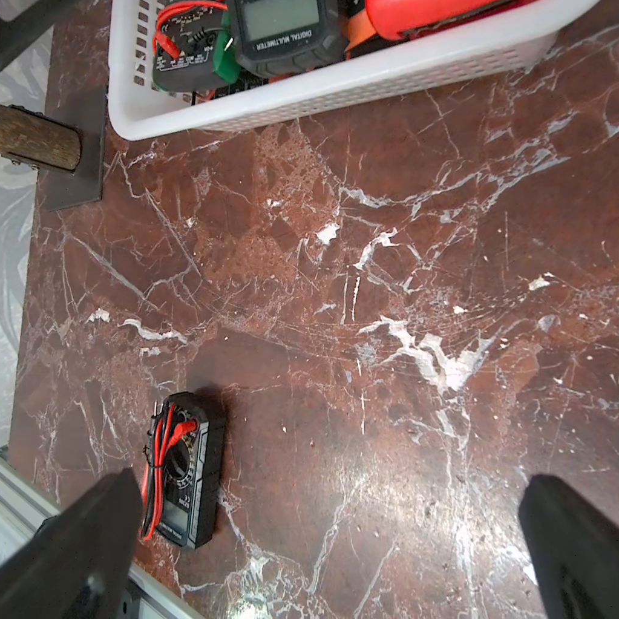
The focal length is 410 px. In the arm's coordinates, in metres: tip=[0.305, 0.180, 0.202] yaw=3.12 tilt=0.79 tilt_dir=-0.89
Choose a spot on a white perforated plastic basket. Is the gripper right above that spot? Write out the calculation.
White perforated plastic basket: at (507, 40)
Going straight down, the gripper lands at: (498, 376)
Error right in the picture ≈ 0.029 m
Error up in the picture ≈ 0.143 m
Picture right, in the arm's axes = (cos(yaw), sin(yaw)) = (cos(3.12), sin(3.12)) = (-1.000, 0.022)
Picture up, in the arm's axes = (-sin(yaw), cos(yaw)) = (-0.022, -1.000)
Move = error right · picture right + error up · picture up = 0.029 · (-1.000, 0.022) + 0.143 · (-0.022, -1.000) = (-0.032, -0.142) m
New position = tip + move = (0.305, 0.180) + (-0.032, -0.142) = (0.273, 0.038) m
Distance to move = √((-0.032)² + (-0.142)²) = 0.146 m
Lined up (within 0.02 m)? 0.146 ≥ 0.02, so no
